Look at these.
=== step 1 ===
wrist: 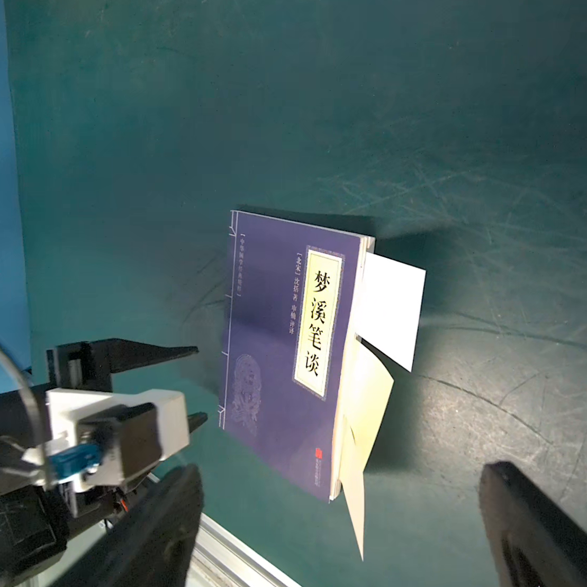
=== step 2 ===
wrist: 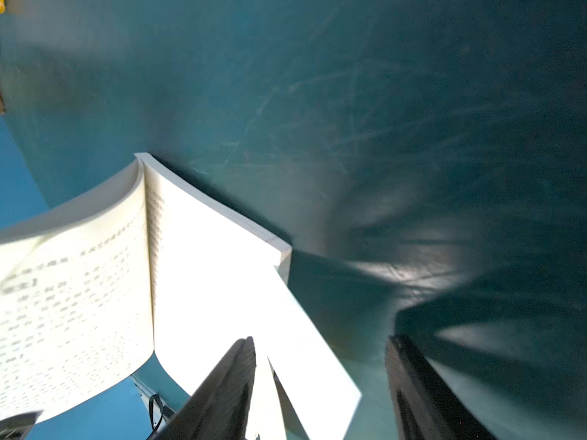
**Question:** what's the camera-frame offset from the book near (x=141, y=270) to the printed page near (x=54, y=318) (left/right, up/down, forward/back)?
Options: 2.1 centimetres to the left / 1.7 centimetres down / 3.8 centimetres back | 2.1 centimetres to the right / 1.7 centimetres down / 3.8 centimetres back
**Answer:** 2.1 centimetres to the left / 1.7 centimetres down / 3.8 centimetres back

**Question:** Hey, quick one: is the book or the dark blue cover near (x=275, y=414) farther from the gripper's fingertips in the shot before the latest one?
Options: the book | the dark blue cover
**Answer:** the dark blue cover

